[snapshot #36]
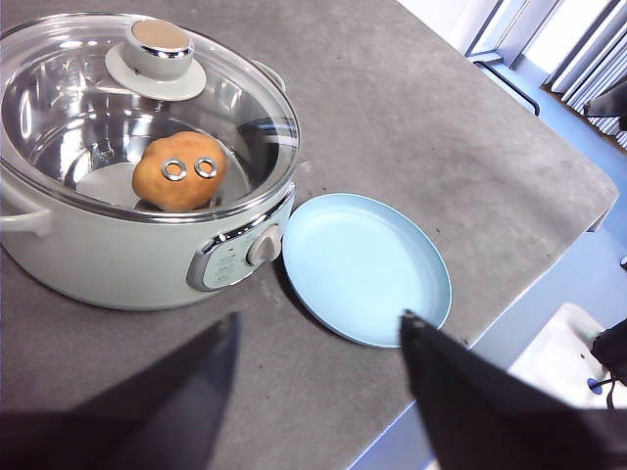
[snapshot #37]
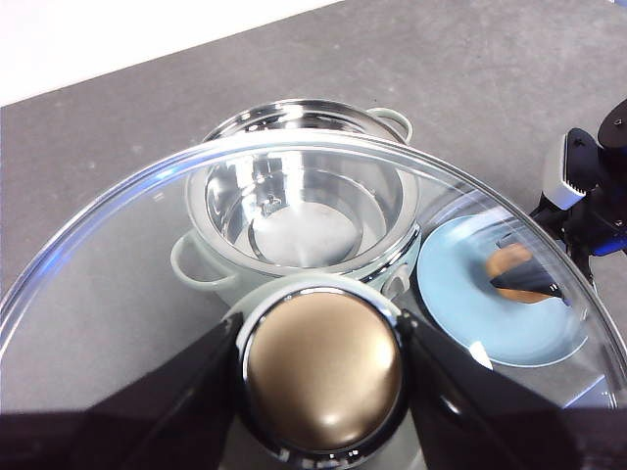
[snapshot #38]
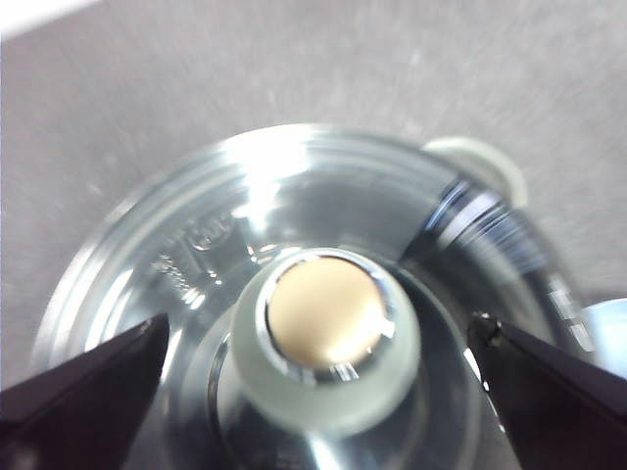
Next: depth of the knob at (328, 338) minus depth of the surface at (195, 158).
Roughly -9.8 centimeters
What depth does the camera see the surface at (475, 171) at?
Roughly 25.5 centimeters
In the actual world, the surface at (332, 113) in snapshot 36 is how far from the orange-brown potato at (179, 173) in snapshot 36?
Roughly 37.9 centimeters
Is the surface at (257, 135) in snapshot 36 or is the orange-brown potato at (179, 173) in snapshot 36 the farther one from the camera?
The surface at (257, 135) in snapshot 36
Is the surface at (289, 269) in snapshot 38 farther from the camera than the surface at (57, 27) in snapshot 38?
No
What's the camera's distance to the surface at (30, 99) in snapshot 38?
Roughly 43.9 centimeters
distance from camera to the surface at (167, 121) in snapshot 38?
Roughly 42.4 centimeters
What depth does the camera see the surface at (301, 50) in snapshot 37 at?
Roughly 80.4 centimeters
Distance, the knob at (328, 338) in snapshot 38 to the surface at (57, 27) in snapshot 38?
Roughly 51.1 centimeters
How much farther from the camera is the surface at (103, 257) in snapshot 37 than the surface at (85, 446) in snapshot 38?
46.1 centimeters
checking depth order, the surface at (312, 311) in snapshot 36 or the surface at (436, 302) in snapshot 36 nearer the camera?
The surface at (312, 311) in snapshot 36
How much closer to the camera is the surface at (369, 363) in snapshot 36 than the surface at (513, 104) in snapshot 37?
29.0 centimeters
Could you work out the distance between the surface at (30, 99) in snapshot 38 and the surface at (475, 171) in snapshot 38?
Roughly 42.8 centimeters
